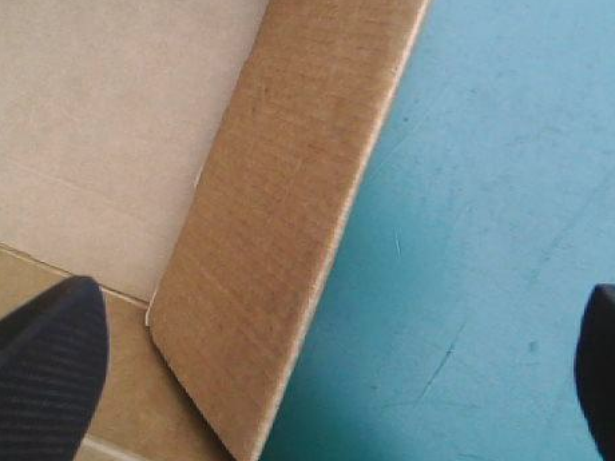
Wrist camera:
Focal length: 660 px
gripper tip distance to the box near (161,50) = 21.1 cm.
